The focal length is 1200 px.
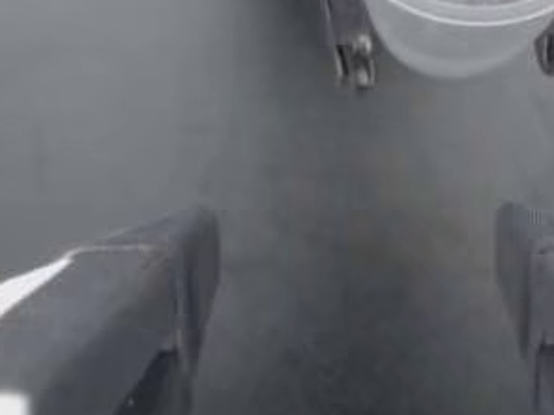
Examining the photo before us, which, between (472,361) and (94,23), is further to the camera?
(94,23)

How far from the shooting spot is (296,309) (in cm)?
33.9

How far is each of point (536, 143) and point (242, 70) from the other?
0.339 feet

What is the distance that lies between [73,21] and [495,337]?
0.643ft

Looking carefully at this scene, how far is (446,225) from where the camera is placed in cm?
35.9

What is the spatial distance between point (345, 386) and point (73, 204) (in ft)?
0.348

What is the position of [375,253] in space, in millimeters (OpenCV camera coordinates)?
(29, 14, 353)

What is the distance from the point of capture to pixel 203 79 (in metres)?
0.409

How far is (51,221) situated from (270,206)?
66mm

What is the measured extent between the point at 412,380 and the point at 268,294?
5.0 cm

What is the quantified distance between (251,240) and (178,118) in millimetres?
59

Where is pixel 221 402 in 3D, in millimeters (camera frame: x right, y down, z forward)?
(-14, 52, 319)

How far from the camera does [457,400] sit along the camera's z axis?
0.317m

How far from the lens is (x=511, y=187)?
0.370 m

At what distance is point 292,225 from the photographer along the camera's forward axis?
14.22 inches

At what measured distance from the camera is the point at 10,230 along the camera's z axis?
1.196 feet

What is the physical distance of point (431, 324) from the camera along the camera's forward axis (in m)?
0.334

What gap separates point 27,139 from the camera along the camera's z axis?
0.391 metres

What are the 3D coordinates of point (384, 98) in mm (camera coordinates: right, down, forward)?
(36, -37, 400)
